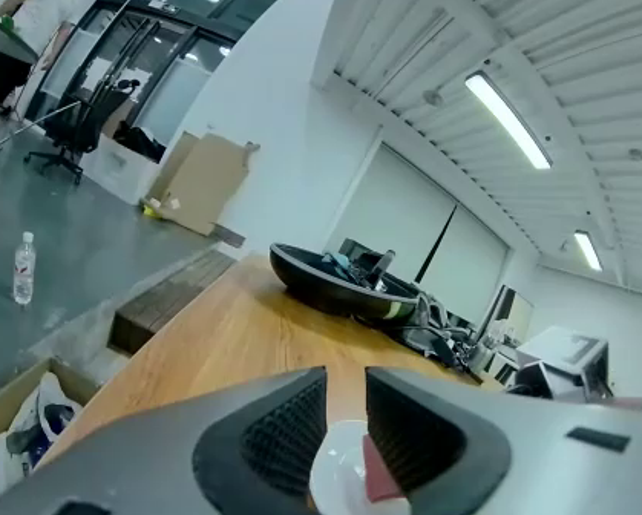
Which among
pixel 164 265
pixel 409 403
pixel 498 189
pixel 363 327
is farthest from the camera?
pixel 498 189

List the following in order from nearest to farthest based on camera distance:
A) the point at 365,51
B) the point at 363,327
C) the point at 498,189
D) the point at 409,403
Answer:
the point at 409,403 → the point at 363,327 → the point at 365,51 → the point at 498,189

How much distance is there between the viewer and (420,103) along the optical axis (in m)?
2.359

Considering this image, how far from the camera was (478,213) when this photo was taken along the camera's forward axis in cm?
339.2

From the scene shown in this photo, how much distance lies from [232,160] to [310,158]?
3.269 ft

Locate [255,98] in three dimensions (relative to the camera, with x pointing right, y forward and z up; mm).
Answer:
(-893, 2632, 2050)

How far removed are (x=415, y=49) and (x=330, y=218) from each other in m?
2.208

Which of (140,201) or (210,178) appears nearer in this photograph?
(140,201)

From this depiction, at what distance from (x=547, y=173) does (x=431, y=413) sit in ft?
11.271

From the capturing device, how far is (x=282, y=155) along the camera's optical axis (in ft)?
9.371

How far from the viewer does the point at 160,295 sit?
48.14 inches

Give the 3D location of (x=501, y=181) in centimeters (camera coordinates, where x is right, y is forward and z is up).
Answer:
(266.6, 274.6, 113.7)

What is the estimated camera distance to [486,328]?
11.915 feet

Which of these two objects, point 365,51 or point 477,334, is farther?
point 477,334

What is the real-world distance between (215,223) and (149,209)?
77.7cm

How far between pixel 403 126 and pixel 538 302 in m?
4.306

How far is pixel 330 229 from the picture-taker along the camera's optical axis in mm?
3150

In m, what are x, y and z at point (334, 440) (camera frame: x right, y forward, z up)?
(0.010, 0.188, -0.175)

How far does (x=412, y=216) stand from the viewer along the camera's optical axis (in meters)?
3.382

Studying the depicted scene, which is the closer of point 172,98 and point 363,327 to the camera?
point 363,327

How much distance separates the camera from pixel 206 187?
2645 mm

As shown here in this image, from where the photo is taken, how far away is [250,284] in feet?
1.710

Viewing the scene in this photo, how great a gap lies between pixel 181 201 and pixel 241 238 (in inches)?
33.77
